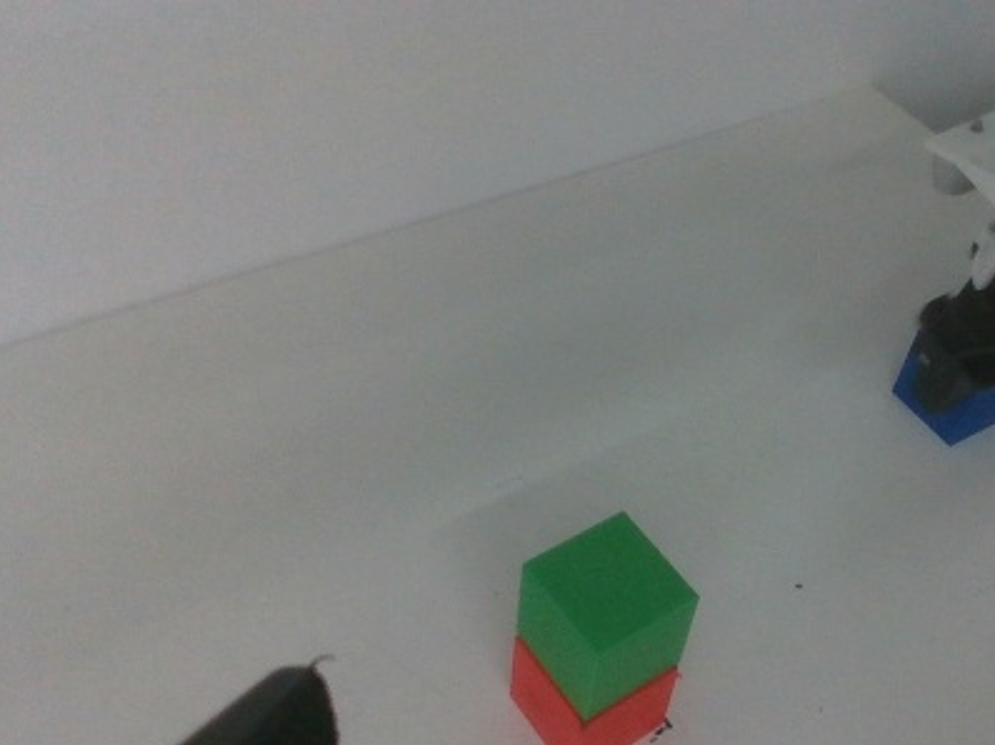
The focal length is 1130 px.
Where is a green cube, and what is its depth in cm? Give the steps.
Pixel: (608, 598)
Endpoints: (540, 658), (668, 563)
Size in the image = √((668 − 540)² + (658 − 563)²) = 159 px
Actual size ≈ 6.5 cm
Distance from the camera = focal length × actual size ÷ size in the image = 1130 × 6.5 ÷ 159 = 46.2 cm
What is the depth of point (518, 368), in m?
0.670
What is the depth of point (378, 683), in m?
0.515
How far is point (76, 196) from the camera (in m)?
0.597
